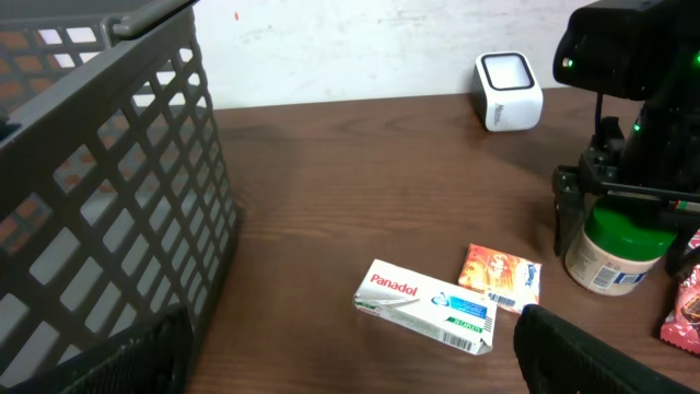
**Question:** What's the z-distance of the point at [61, 74] from the camera? Answer in meters.
**Answer:** 0.357 meters.

**Question:** Which is the more distant of the point at [84, 106] and the point at [557, 61]?
**Answer:** The point at [557, 61].

**Question:** In terms of depth, which comes first from the camera: the point at [82, 165] or the point at [143, 131]?
**Answer:** The point at [82, 165].

